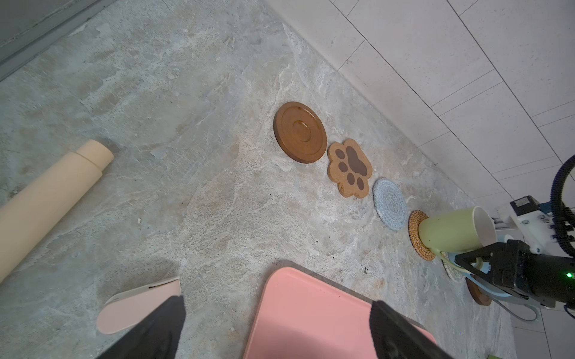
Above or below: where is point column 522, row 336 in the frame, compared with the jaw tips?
below

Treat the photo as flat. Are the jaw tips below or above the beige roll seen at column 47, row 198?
below

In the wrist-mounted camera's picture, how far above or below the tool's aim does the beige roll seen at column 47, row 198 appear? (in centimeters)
0.3 centimetres up

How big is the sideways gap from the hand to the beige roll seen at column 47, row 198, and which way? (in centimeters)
19.8 centimetres to the left

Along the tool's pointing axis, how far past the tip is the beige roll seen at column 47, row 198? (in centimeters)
8.6 centimetres

